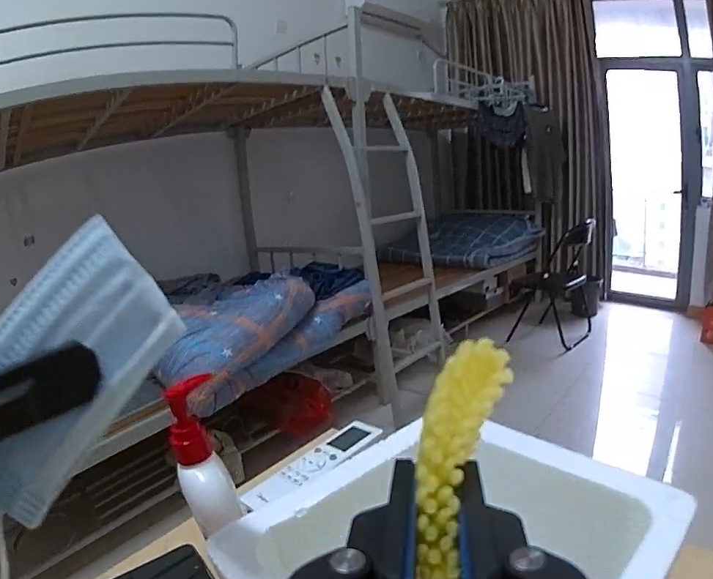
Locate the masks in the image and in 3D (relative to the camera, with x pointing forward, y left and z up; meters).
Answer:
(75, 328), at (0.115, 0.085, -0.008)

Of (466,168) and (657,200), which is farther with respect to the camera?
(466,168)

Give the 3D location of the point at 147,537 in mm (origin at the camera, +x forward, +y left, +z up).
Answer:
(1317, 799, -840)

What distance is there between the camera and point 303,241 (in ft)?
9.747

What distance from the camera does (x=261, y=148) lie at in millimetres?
2679

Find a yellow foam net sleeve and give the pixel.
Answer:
(460, 423)

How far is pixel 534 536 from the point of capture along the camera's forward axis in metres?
0.219

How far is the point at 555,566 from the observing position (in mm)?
63

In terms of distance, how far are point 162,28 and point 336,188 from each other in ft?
5.449

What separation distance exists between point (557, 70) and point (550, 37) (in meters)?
0.310

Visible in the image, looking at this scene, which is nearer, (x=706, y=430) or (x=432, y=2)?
(x=706, y=430)

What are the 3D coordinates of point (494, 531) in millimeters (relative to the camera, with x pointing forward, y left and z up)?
(79, -27, -50)

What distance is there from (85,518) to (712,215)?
400.4 cm

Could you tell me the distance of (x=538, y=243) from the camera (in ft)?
10.889

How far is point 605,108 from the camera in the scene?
296.6cm

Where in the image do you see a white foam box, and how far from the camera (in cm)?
(662, 511), 15.2 cm

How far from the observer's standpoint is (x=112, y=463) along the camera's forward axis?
1.548 m

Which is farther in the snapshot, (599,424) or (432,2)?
(432,2)

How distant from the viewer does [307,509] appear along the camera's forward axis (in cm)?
20.5

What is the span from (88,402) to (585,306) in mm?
3221

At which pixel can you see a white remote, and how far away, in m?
(317,460), 0.481 m
